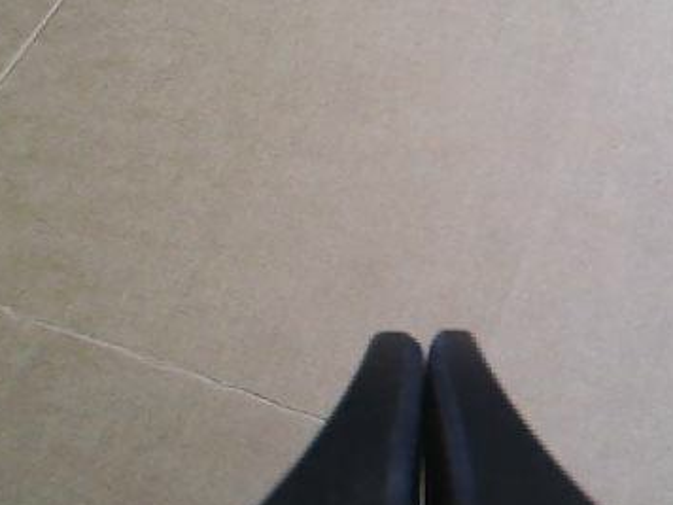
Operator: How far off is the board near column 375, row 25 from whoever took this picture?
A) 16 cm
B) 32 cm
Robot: B
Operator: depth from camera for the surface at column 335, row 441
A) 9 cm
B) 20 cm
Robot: A
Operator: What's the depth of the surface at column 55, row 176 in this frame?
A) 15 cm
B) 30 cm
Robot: B
